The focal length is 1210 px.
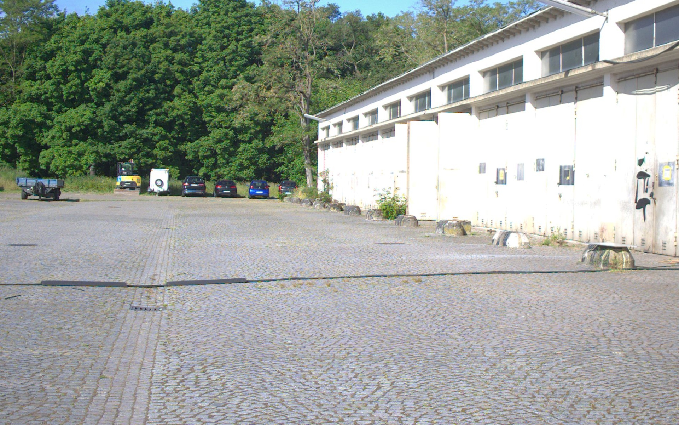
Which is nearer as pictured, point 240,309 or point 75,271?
point 240,309

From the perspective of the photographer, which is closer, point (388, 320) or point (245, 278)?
point (388, 320)

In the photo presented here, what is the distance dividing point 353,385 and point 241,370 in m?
1.15

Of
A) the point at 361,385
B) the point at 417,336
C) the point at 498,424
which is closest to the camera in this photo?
the point at 498,424

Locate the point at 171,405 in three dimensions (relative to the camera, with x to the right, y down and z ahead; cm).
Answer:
(-114, 135, 836)

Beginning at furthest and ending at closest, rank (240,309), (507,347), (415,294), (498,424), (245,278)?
(245,278) → (415,294) → (240,309) → (507,347) → (498,424)

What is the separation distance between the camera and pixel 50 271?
63.5 ft

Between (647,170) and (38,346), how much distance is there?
650 inches

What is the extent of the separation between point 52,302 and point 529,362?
23.2 feet

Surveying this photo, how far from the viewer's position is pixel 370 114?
2442 inches

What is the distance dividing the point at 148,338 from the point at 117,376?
2.75 m

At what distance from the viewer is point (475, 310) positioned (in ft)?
46.8

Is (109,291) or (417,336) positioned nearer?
(417,336)

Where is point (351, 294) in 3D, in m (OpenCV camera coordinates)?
(0.19, 1.15, 16.44)

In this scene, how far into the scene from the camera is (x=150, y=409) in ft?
27.3

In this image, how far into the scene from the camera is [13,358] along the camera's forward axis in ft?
33.8

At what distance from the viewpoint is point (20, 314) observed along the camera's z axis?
44.7 ft

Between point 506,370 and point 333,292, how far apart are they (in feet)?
23.1

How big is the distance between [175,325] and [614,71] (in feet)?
51.7

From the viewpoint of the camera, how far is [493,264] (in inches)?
848

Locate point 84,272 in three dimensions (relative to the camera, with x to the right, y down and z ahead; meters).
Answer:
(-4.03, 1.02, 19.34)

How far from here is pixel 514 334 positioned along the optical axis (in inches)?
474

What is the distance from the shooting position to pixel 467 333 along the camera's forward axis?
12240 millimetres
